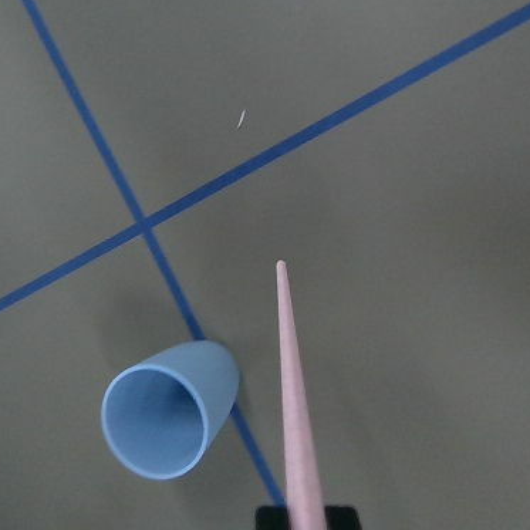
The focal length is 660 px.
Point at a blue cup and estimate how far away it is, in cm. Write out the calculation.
Location: (166, 405)
Edges: (109, 444), (238, 380)
Span in the image = √((238 − 109)² + (444 − 380)²) = 144 px
Actual span ≈ 10.6 cm
Distance from the camera = focal length × actual span ÷ span in the image = 660 × 10.6 ÷ 144 = 48.6 cm
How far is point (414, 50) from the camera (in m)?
0.48
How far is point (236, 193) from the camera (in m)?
0.53
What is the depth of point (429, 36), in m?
0.47
